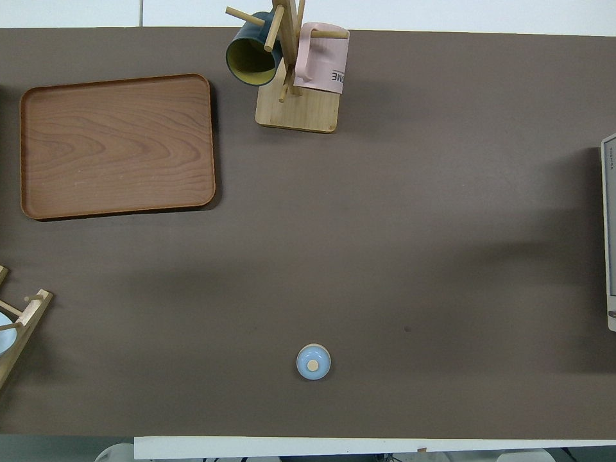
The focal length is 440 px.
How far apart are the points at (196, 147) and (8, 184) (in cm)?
37.5
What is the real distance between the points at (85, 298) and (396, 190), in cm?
63.7
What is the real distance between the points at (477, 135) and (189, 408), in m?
0.767
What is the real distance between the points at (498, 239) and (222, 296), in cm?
54.7
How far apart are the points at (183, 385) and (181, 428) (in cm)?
7.9
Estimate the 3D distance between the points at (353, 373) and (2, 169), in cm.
79.3
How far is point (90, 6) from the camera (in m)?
0.891
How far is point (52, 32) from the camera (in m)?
0.885
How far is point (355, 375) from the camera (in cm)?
83.2
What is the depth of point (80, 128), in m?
0.864
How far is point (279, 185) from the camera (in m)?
0.860
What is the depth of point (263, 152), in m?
0.869
